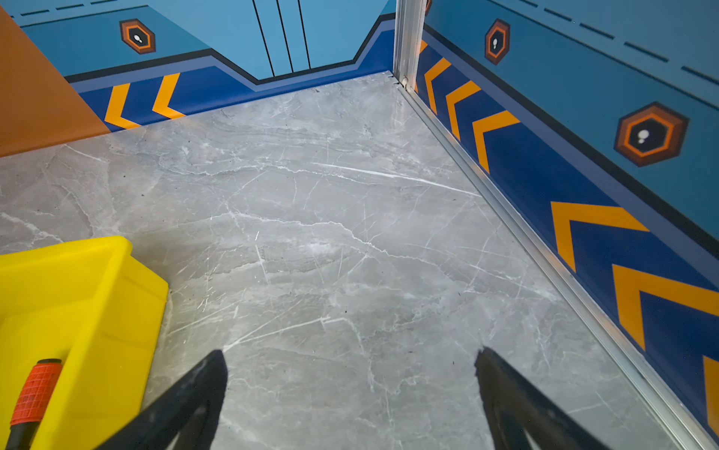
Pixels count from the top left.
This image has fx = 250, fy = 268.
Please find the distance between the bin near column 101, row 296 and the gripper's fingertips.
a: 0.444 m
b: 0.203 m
b
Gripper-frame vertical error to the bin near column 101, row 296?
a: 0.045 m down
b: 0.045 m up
a
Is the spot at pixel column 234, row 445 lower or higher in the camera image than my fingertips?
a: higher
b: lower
b
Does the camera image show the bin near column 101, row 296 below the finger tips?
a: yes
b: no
b
